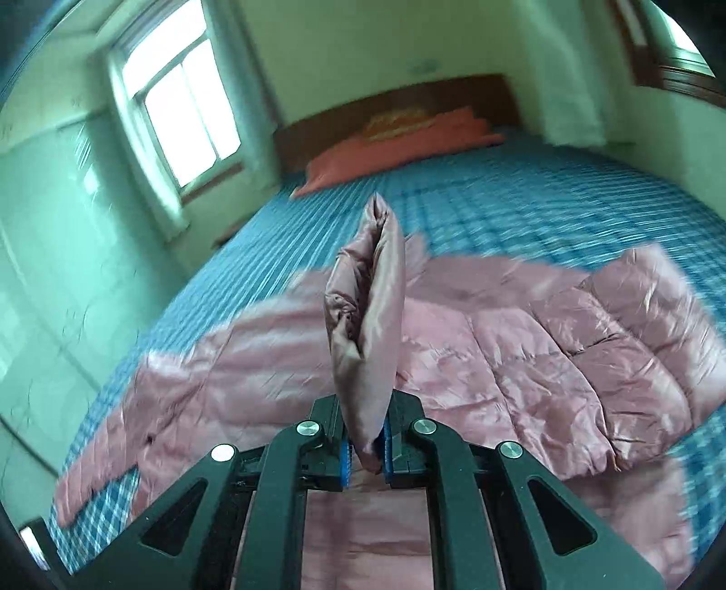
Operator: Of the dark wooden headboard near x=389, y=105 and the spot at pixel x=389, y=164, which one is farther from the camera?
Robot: dark wooden headboard near x=389, y=105
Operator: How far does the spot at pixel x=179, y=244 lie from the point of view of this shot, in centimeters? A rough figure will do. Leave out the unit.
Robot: 197
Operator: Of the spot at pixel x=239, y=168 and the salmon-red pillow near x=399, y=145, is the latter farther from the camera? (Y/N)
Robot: N.
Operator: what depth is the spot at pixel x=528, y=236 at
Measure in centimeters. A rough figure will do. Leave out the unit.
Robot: 37
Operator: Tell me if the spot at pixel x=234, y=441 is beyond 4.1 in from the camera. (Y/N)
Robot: Y.
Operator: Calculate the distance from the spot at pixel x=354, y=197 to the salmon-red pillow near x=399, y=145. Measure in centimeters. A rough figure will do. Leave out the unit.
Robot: 51
